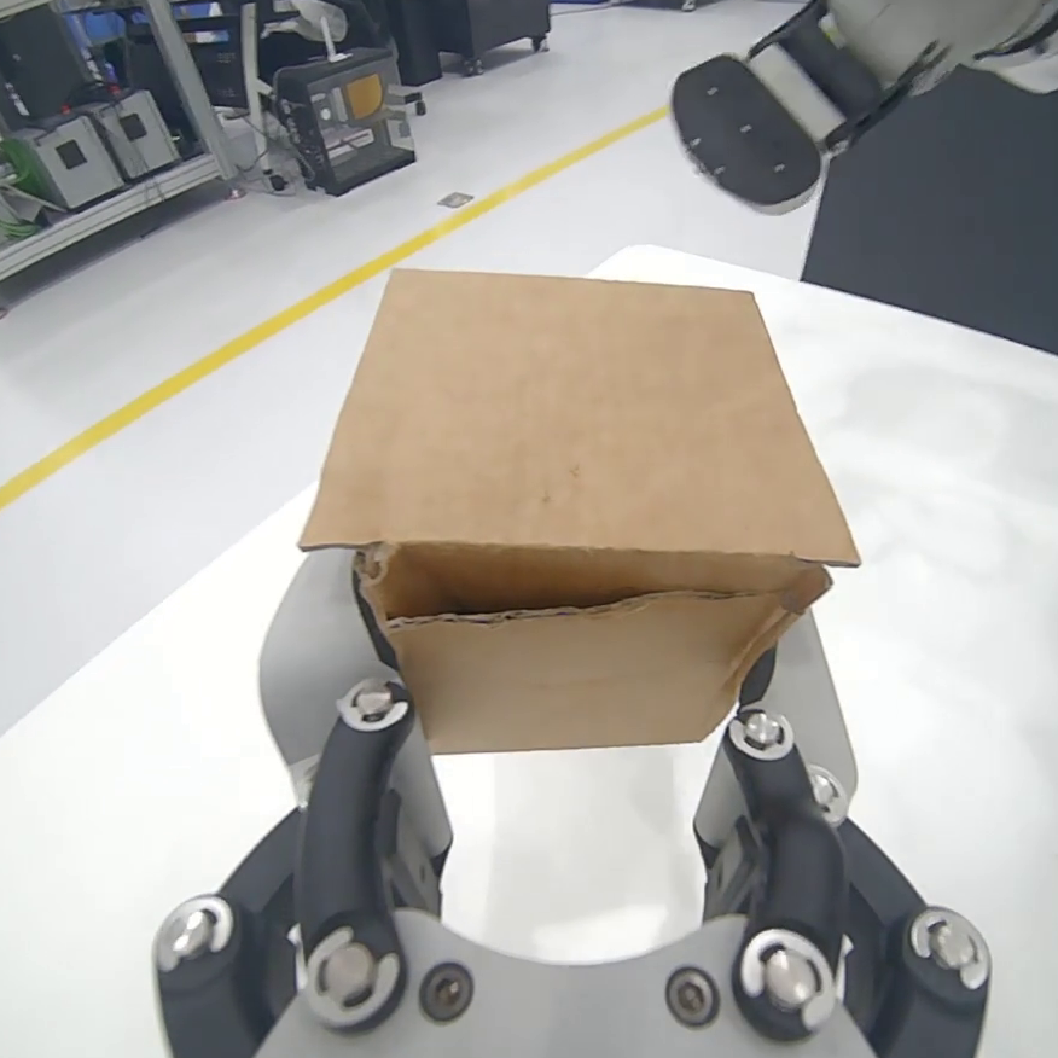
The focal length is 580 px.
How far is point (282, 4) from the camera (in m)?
2.186
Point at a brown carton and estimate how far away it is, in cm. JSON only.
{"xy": [580, 488], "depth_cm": 9.6}
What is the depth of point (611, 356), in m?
0.118
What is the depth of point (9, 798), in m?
0.299
